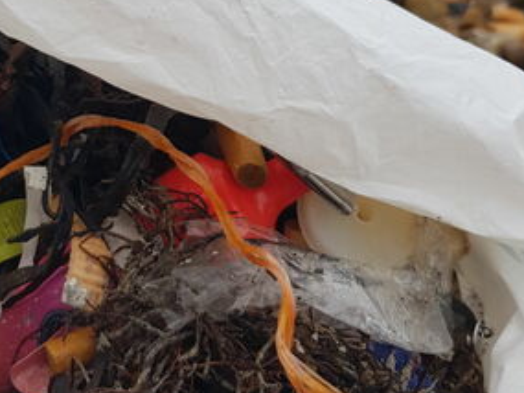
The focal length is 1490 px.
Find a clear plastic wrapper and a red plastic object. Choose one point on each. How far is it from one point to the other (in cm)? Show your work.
Clear plastic wrapper: pixel (326, 292), depth ~ 37.8 cm
Red plastic object: pixel (241, 195), depth ~ 39.4 cm
Difference across the image ~ 3.1 cm
Depth difference = 39.4 - 37.8 = 1.6 cm
Distance = sqrt(difference across the image**2 + depth difference**2) = sqrt(3.1**2 + 1.6**2) = 3.5 cm
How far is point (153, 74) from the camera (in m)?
0.357
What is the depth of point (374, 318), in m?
0.376
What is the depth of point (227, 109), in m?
0.358
